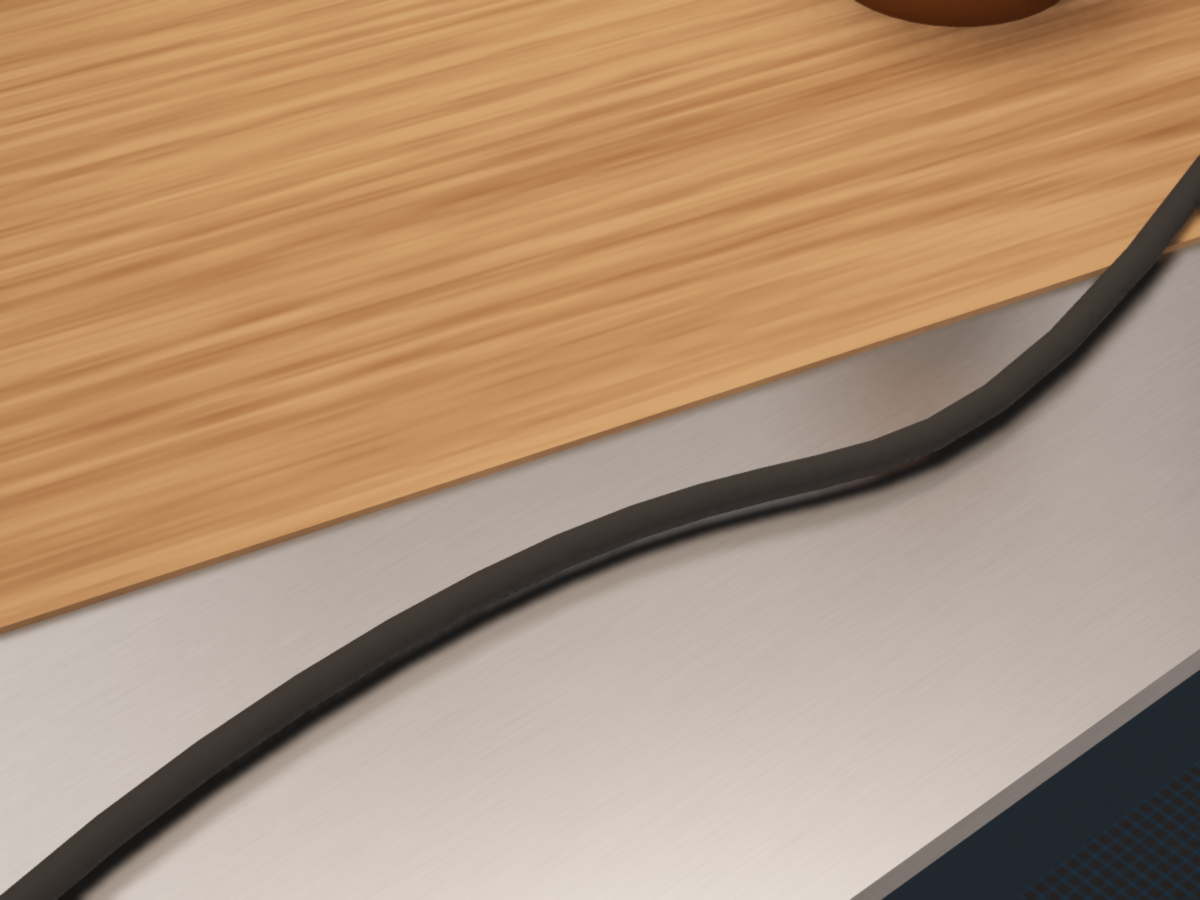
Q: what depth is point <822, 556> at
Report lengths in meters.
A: 0.462 m from the camera.
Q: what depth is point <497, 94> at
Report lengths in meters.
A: 0.574 m from the camera.
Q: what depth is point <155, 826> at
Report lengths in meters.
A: 0.416 m from the camera.
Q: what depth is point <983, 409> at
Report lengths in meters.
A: 0.482 m from the camera.
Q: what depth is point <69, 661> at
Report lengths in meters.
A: 0.444 m from the camera.
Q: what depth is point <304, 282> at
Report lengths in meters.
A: 0.523 m from the camera.
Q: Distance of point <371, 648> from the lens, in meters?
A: 0.436 m or so.
